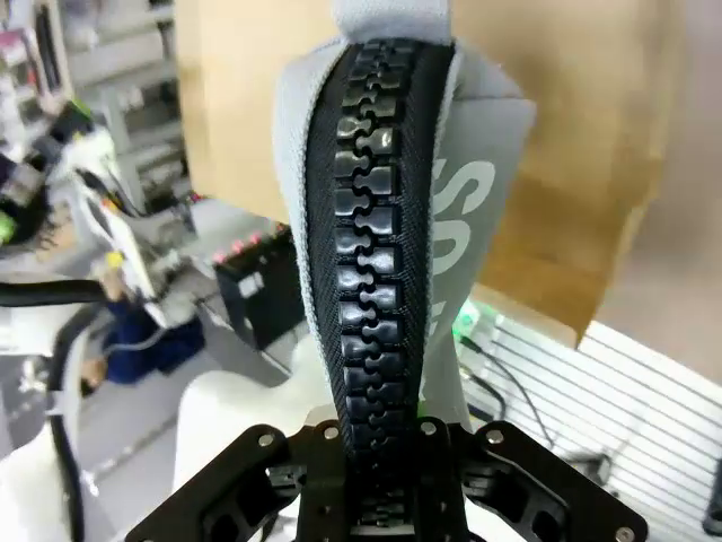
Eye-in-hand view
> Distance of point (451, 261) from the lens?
13.2cm
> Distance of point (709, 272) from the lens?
22.2cm
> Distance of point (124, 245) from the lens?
180.3cm
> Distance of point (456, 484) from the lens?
8.8cm
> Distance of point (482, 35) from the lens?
25.6cm
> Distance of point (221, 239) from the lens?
207.9cm
